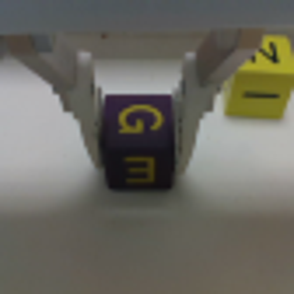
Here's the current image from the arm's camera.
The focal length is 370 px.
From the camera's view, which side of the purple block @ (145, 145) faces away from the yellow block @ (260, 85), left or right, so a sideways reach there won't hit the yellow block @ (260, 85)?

left

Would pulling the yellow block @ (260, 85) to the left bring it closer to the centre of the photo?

yes

